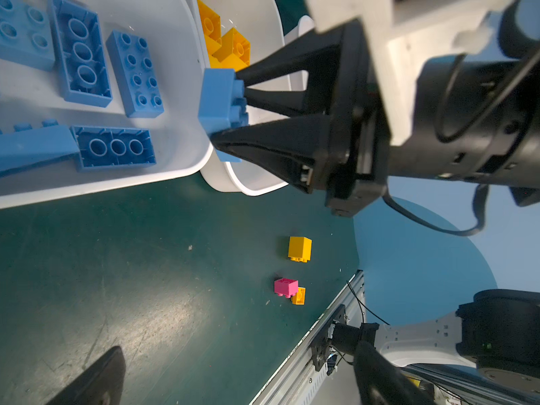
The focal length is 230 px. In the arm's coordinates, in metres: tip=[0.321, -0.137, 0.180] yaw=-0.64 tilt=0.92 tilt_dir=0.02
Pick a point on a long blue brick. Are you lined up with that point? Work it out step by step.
Long blue brick: at (127, 48)
Where the gripper would land if lowered vertically: (105, 283)
Offset right in the image ≈ 0.007 m
Offset up in the image ≈ 0.202 m
Image right, in the arm's axes = (cos(yaw), sin(yaw)) = (cos(-0.64), sin(-0.64)) = (0.802, -0.597)
Image up, in the arm's axes = (-sin(yaw), cos(yaw)) = (0.597, 0.802)
Move = offset right × image right + offset up × image up = 0.007 × (0.802, -0.597) + 0.202 × (0.597, 0.802) = (0.126, 0.158) m
Goal = tip + move = (0.321, -0.137) + (0.126, 0.158) = (0.447, 0.021) m
Length of the move = √(0.126² + 0.158²) = 0.202 m
Lined up (within 0.02 m)? 0.202 ≥ 0.02, so no
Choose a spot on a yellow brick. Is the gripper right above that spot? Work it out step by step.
Yellow brick: at (298, 242)
Where the gripper would land if lowered vertically: (105, 283)
Offset right in the image ≈ 0.323 m
Offset up in the image ≈ 0.023 m
Image right, in the arm's axes = (cos(yaw), sin(yaw)) = (cos(-0.64), sin(-0.64)) = (0.802, -0.597)
Image up, in the arm's axes = (-sin(yaw), cos(yaw)) = (0.597, 0.802)
Move = offset right × image right + offset up × image up = 0.323 × (0.802, -0.597) + 0.023 × (0.597, 0.802) = (0.273, -0.174) m
Goal = tip + move = (0.321, -0.137) + (0.273, -0.174) = (0.594, -0.311) m
Length of the move = √(0.273² + (-0.174)²) = 0.324 m
Lined up (within 0.02 m)? 0.324 ≥ 0.02, so no
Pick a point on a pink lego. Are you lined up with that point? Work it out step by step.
Pink lego: at (285, 284)
Where the gripper would land if lowered vertically: (105, 283)
Offset right in the image ≈ 0.273 m
Offset up in the image ≈ -0.044 m
Image right, in the arm's axes = (cos(yaw), sin(yaw)) = (cos(-0.64), sin(-0.64)) = (0.802, -0.597)
Image up, in the arm's axes = (-sin(yaw), cos(yaw)) = (0.597, 0.802)
Move = offset right × image right + offset up × image up = 0.273 × (0.802, -0.597) + (-0.044) × (0.597, 0.802) = (0.193, -0.198) m
Goal = tip + move = (0.321, -0.137) + (0.193, -0.198) = (0.514, -0.335) m
Length of the move = √(0.193² + (-0.198)²) = 0.277 m
Lined up (within 0.02 m)? 0.277 ≥ 0.02, so no
